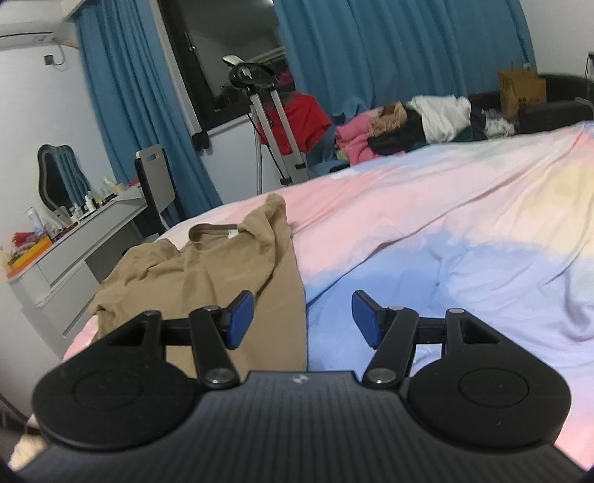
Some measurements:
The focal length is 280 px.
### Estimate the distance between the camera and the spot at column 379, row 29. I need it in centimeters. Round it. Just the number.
117

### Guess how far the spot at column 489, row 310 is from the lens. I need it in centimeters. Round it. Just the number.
21

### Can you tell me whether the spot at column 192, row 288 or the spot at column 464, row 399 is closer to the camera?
spot at column 464, row 399

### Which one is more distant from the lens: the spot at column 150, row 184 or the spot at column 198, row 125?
spot at column 198, row 125

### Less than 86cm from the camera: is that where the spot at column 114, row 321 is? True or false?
True

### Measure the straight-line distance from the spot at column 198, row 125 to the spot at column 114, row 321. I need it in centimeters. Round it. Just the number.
160

